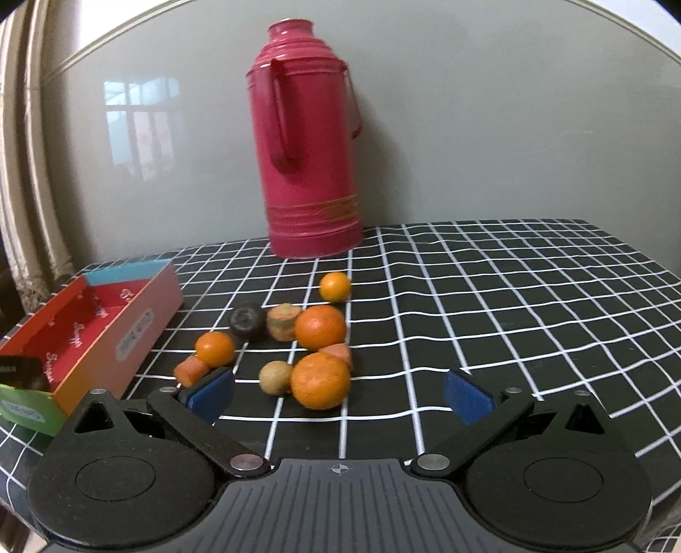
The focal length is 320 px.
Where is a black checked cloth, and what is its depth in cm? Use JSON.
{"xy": [490, 298], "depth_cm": 30.6}
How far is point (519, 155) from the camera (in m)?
0.49
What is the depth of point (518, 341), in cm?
24.0
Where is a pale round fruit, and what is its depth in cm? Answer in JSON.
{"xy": [276, 377], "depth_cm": 20.9}
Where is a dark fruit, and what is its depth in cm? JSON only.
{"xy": [247, 319], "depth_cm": 27.7}
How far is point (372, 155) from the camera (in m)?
0.51
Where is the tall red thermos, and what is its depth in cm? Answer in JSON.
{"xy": [309, 145], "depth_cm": 37.4}
